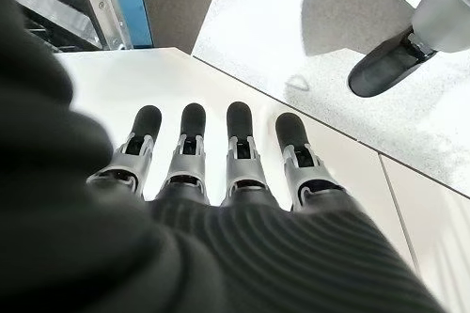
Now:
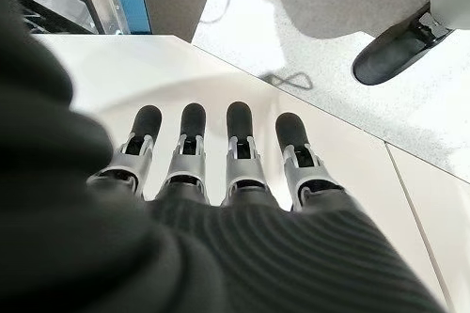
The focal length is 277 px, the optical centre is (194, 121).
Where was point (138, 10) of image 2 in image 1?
[141, 25]
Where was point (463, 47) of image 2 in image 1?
[455, 62]
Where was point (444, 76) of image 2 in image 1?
[435, 89]
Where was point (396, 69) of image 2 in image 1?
[389, 82]
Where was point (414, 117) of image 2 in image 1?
[407, 129]
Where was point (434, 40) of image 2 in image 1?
[425, 56]
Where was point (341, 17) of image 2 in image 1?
[337, 31]
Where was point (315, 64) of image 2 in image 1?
[311, 76]
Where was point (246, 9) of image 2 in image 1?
[245, 22]
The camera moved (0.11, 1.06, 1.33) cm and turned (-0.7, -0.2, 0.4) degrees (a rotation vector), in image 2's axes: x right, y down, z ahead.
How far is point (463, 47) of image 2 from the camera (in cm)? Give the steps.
Same point in image 1: (455, 62)
Lens distortion: small
Without the rotation = (455, 62) rotated by (0.7, 0.2, -0.4) degrees = (457, 56)
Disparity in y = 56 - 47 = 9 px, too small to triangulate
Estimated depth ~ 40.1 cm
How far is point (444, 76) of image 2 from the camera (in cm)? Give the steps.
Same point in image 1: (435, 89)
Lens distortion: small
Without the rotation = (435, 89) rotated by (0.7, 0.2, -0.4) degrees = (437, 84)
Disparity in y = 84 - 76 = 8 px, too small to triangulate
Estimated depth ~ 42.2 cm
